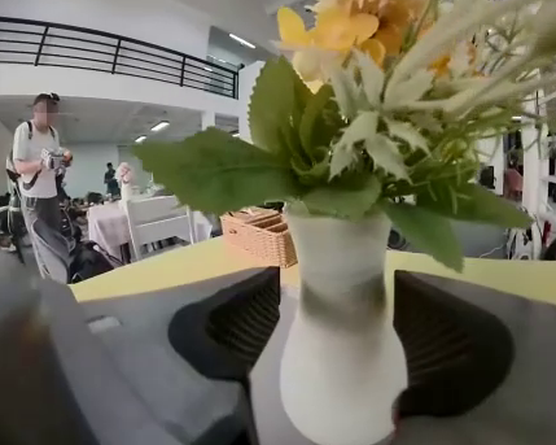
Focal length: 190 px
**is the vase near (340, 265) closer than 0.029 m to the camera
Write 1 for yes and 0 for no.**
0

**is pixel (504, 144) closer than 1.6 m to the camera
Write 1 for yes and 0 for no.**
0

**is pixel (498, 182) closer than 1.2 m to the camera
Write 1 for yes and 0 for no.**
0

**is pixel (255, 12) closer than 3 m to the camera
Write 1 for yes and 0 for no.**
0

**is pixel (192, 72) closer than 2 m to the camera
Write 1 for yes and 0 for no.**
0

